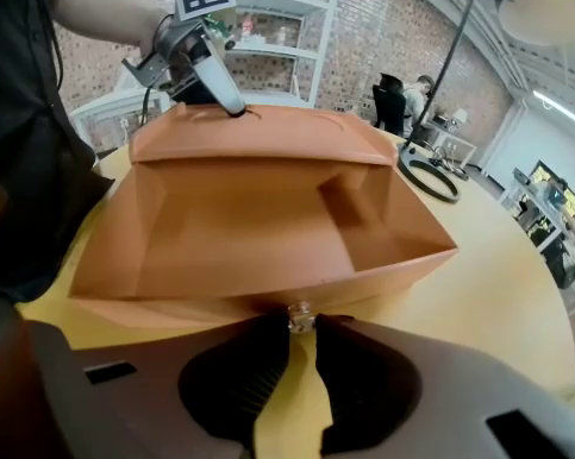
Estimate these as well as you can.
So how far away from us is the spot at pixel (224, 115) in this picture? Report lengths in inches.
7.5
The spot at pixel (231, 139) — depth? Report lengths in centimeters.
14.5
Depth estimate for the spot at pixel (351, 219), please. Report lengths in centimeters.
18.2
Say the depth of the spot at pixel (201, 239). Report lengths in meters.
0.149
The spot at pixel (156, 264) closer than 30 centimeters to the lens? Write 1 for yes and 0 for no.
1
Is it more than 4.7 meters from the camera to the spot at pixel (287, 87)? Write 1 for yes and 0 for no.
0
